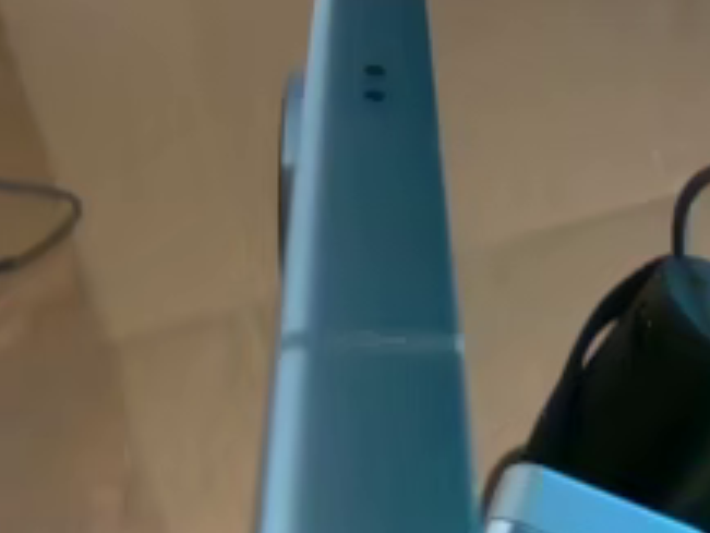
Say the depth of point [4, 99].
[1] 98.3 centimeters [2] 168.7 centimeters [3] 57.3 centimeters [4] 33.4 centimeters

1

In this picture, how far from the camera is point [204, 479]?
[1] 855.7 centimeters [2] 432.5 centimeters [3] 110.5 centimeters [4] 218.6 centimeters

3

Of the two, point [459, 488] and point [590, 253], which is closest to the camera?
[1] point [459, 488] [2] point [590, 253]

1

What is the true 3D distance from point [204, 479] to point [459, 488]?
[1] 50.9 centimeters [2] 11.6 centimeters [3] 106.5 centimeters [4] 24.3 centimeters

3

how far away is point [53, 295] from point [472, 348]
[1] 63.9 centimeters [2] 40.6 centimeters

2

